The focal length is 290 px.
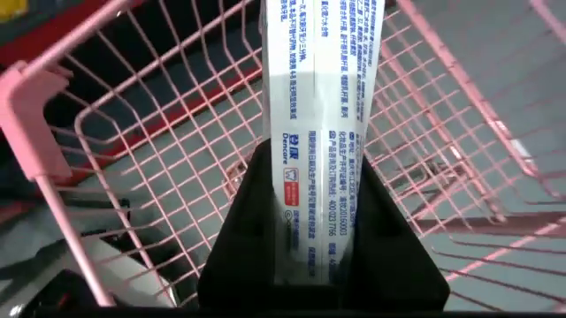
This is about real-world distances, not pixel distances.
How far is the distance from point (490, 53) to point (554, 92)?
22.0 cm

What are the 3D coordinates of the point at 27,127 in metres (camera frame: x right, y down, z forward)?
(-0.187, -0.026, 0.222)

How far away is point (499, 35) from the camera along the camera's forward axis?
0.912 m

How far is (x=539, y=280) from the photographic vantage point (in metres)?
0.827

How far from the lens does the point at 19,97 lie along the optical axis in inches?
9.01

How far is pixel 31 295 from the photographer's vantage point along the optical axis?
0.704 metres

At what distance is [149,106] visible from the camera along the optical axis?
2.830ft

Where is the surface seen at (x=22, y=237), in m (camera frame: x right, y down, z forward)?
(-0.765, 0.229, 0.892)

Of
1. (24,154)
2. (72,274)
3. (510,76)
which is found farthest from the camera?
(510,76)

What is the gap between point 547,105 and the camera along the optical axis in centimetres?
88.8

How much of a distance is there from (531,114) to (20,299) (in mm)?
1492

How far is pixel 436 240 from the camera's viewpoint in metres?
0.862

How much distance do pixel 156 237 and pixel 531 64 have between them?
1304mm

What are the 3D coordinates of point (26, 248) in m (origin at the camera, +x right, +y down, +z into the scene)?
(-0.750, 0.263, 0.887)

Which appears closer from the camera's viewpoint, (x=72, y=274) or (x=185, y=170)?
(x=72, y=274)

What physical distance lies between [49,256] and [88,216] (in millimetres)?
163

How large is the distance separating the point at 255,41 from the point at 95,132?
54.1 centimetres

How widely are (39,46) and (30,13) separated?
5.1 cm

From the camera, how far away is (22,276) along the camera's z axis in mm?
721

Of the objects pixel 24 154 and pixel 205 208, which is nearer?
pixel 24 154

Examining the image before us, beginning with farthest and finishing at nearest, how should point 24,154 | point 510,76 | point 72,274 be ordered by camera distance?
point 510,76 → point 72,274 → point 24,154

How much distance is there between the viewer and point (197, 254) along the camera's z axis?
91.9 cm
